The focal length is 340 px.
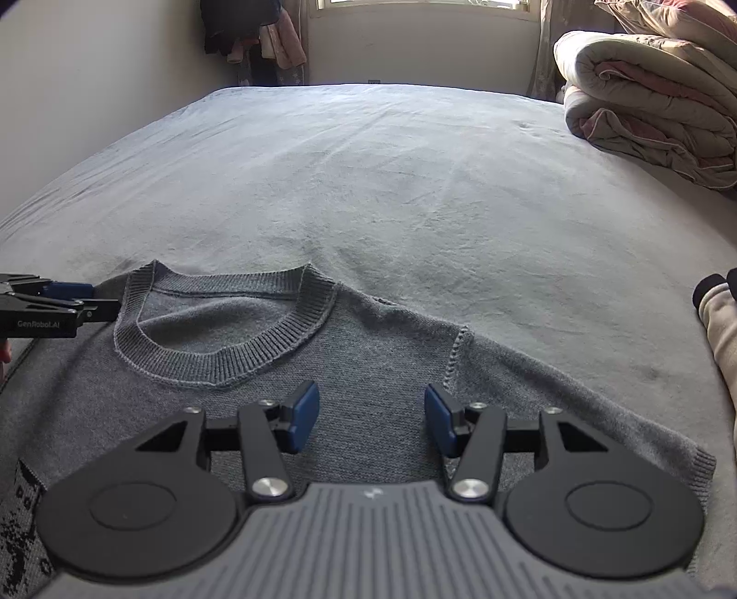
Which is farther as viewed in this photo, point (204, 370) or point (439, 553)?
point (204, 370)

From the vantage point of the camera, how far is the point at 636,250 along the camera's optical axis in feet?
0.86

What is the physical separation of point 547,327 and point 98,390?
0.985ft

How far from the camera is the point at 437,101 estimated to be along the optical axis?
756 mm

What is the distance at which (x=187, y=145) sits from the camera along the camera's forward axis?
61.8 cm

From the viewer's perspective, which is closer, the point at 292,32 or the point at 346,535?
the point at 346,535

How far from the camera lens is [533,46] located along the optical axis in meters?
1.40

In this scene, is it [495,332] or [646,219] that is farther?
[646,219]

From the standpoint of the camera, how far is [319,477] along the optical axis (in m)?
0.14

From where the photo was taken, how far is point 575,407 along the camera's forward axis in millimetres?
152

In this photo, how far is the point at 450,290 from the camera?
0.23 m

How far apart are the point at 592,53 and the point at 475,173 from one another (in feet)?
1.50

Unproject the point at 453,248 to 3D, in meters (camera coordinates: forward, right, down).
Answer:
(0.268, 0.067, -0.046)

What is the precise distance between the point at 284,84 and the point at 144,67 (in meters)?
0.97

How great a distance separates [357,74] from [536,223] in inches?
83.60

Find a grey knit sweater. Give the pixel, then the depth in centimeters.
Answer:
[368, 355], 19.0 centimeters

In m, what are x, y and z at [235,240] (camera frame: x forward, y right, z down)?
(0.295, -0.125, -0.061)

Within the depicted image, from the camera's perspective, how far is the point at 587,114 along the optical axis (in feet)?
1.78
